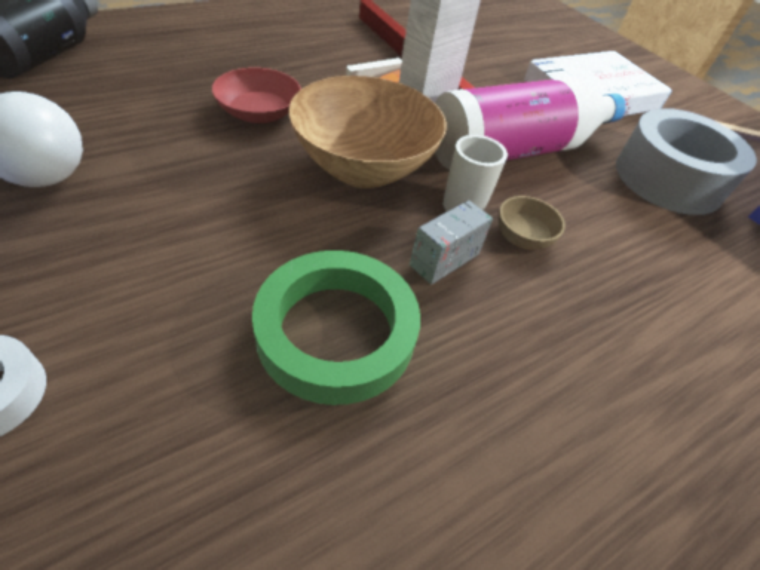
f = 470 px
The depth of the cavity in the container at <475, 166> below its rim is 5.7 centimeters.
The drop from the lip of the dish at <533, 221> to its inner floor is 1.5 centimeters.
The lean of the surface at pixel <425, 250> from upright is 0 deg.
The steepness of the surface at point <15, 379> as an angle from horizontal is 0 deg.
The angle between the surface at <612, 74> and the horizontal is 0 deg.
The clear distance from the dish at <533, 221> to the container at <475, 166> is 1.2 centimeters.
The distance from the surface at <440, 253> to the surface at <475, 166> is 8.5 centimeters.
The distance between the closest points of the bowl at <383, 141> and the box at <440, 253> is 5.0 centimeters.
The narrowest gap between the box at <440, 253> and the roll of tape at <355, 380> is 3.0 centimeters.
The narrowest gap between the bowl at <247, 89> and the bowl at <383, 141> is 3.8 centimeters.
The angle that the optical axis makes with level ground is 50 deg.
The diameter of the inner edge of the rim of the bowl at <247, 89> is 8.3 centimeters.
